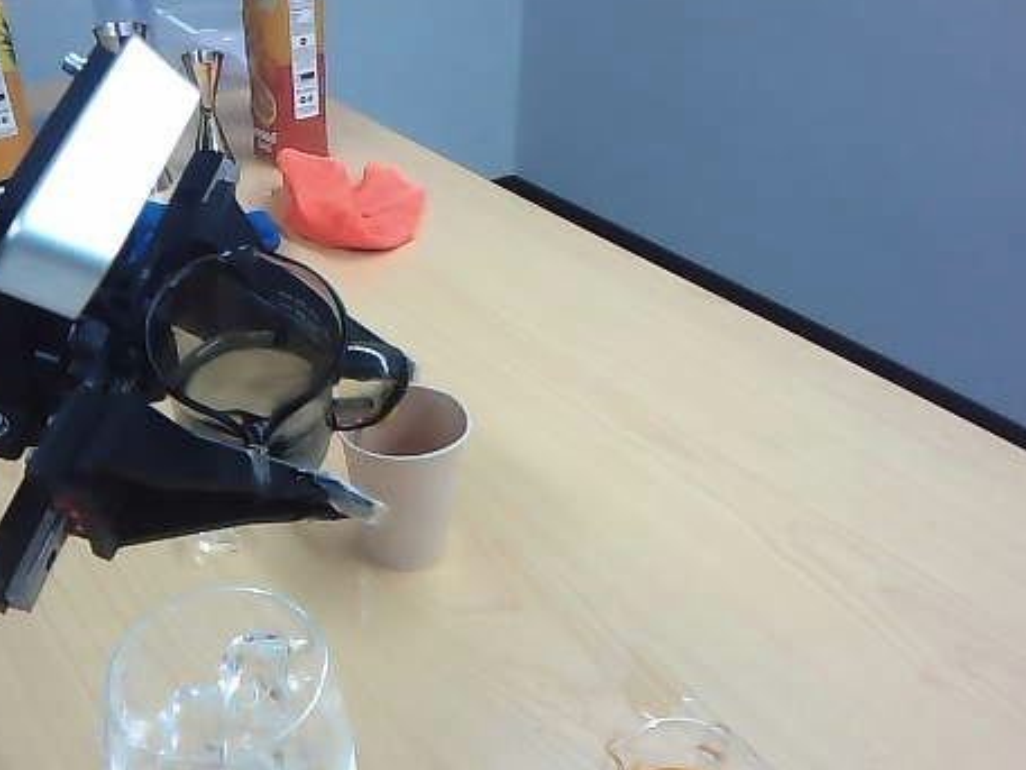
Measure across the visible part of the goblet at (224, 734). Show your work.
Physical size ≈ 7.2 cm
Endpoints: (104, 766), (341, 705)
Size in the image = √((341 − 104)² + (766 − 705)²) = 245 px
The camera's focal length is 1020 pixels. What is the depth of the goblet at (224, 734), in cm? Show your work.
Distance = focal length × physical size ÷ size in the image = 1020 × 7.2 ÷ 245 = 30.0 cm
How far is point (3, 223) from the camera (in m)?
0.227
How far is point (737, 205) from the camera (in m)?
2.255
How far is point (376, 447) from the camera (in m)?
0.598
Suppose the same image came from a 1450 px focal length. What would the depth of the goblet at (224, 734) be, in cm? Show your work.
Distance = focal length × physical size ÷ size in the image = 1450 × 7.2 ÷ 245 = 42.6 cm
